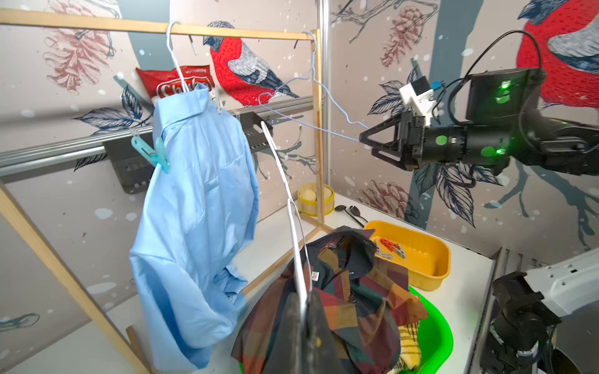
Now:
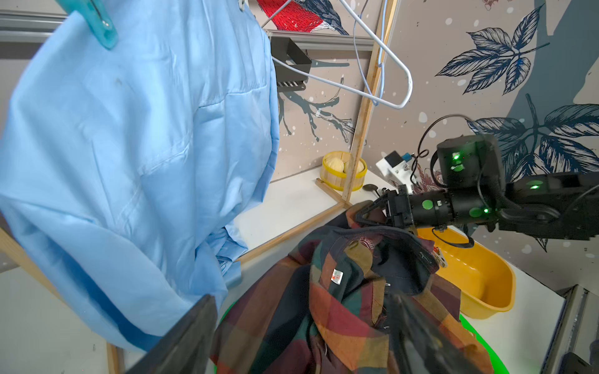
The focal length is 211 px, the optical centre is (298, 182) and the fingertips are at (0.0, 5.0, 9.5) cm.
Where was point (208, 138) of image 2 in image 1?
[210, 201]
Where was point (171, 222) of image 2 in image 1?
[197, 262]
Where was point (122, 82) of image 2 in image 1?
[174, 187]
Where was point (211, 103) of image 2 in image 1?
[211, 179]
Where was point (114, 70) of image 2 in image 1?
[170, 182]
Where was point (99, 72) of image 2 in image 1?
[166, 186]
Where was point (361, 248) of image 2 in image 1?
[328, 252]
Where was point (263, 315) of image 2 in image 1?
[269, 316]
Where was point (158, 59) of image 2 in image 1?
[186, 168]
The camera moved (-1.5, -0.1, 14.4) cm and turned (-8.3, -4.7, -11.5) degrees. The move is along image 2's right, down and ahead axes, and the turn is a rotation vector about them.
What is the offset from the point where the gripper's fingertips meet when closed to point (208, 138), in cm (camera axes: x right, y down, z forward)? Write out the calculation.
Same point in image 1: (210, 201)
Lens distortion: small
With the camera's turn undone = (210, 201) rotated by (8.3, 4.7, 11.5) degrees = (230, 155)
Parallax in x = 230 - 208 = 22 px
Pixels from centre = 230 - 298 = -68 px
Depth = (focal length * move right - pixels from centre * move ahead) / parallax = (211 * (-1.5) - (-68) * 14.4) / 22 = (-316.5 - (-979.2)) / 22 = 662.7 / 22 = 30.1 cm
Right of the camera: about -12.8 cm
Down from the camera: about -5.9 cm
Offset = (right, down, depth) - fingertips = (-12.8, -5.9, 30.1) - (0.0, 5.0, 9.5) = (-12.8, -10.9, 20.6) cm
Would the fingertips close on that exact spot? no
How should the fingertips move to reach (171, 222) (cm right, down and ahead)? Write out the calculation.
Same point in image 1: (197, 262)
Lens distortion: small
With the camera's turn undone = (197, 262) rotated by (8.3, 4.7, 11.5) degrees = (211, 208)
Parallax in x = 211 - 171 = 40 px
Pixels from centre = 211 - 298 = -87 px
Depth = (focal length * move right - pixels from centre * move ahead) / parallax = (211 * (-1.5) - (-87) * 14.4) / 40 = (-316.5 - (-1252.8)) / 40 = 936.3 / 40 = 23.4 cm
Right of the camera: about -14.1 cm
Down from the camera: about 4.1 cm
Offset = (right, down, depth) - fingertips = (-14.1, 4.1, 23.4) - (0.0, 5.0, 9.5) = (-14.1, -0.9, 13.9) cm
Would the fingertips close on that exact spot? no
